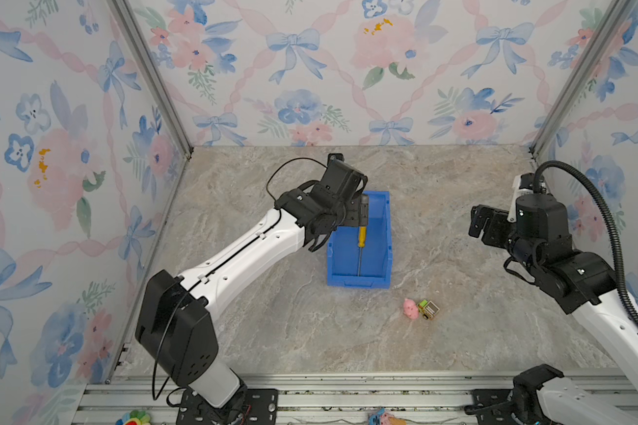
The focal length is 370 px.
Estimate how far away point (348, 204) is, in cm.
73.7
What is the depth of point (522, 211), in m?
0.558
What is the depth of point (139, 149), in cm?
99.0
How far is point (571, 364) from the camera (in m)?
0.811
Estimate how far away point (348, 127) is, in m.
1.207
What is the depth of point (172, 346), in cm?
43.7
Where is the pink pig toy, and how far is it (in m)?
(410, 308), 0.861 m
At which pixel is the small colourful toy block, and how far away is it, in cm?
(428, 310), 85.2 cm
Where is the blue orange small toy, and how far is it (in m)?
(385, 422), 0.713 m
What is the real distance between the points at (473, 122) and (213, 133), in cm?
85.5
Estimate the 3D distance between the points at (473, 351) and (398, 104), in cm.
70.7
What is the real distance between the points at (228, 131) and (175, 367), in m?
0.885
